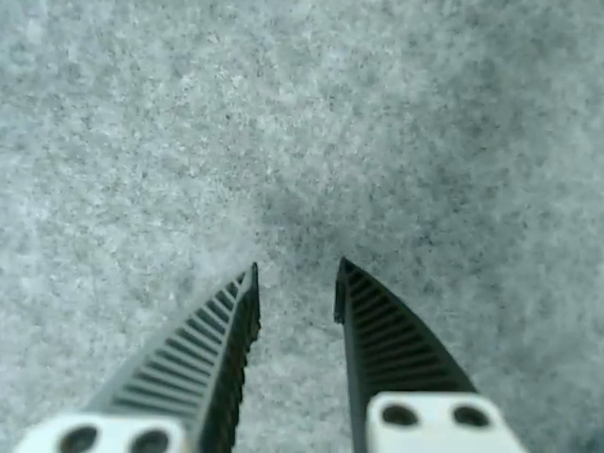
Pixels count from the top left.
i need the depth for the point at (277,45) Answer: 5.2in
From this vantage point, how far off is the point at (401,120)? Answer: 5.4in
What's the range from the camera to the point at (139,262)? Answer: 5.8in
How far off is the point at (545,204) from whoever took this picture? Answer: 5.5in
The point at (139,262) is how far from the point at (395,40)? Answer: 4.4in
